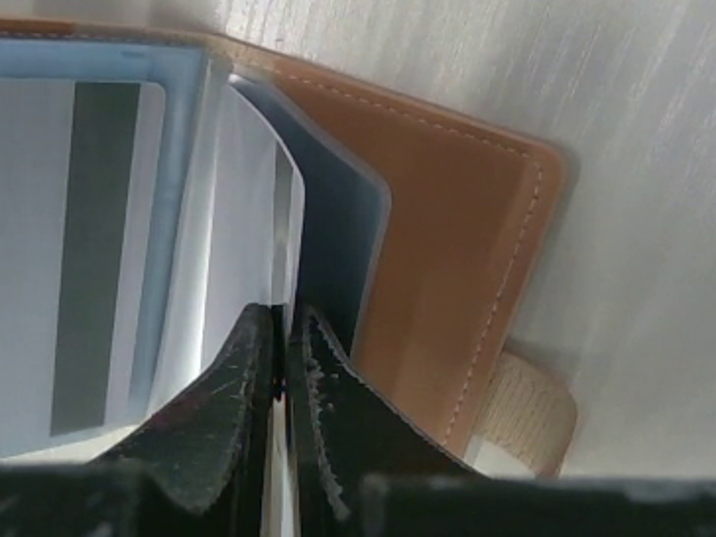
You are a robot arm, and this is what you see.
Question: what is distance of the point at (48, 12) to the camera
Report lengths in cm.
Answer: Close to 16.7 centimeters.

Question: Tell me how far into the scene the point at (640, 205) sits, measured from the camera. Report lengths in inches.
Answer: It's 5.3 inches away.

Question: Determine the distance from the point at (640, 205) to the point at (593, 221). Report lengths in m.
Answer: The distance is about 0.008 meters.

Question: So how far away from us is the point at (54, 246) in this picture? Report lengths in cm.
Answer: About 15.6 centimeters from the camera.

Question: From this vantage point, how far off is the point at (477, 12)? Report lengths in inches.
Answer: 5.2 inches or so.

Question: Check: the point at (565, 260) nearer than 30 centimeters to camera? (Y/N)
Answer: Y

